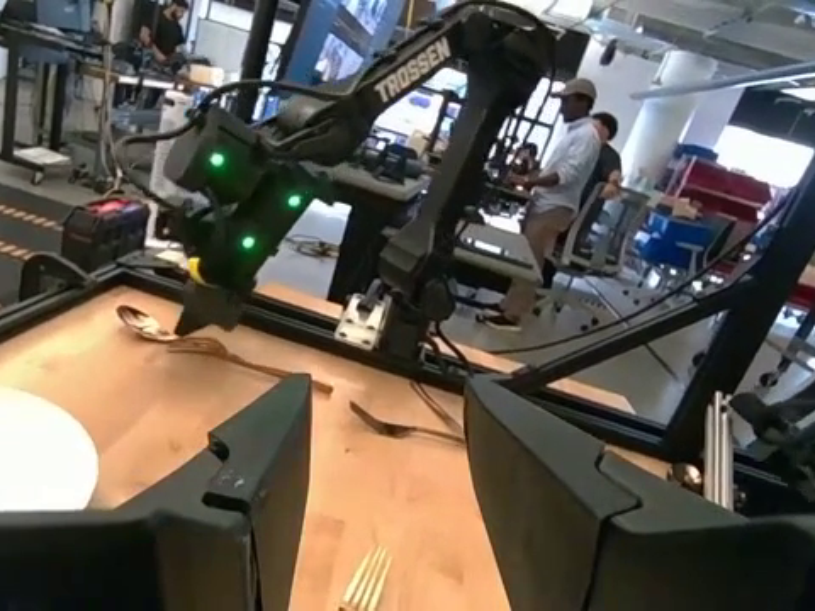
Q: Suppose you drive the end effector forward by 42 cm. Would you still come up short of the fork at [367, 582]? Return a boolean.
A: false
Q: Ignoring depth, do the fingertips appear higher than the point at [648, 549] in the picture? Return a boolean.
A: true
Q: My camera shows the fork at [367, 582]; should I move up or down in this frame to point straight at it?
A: down
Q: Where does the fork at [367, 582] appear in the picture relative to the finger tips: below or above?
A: below
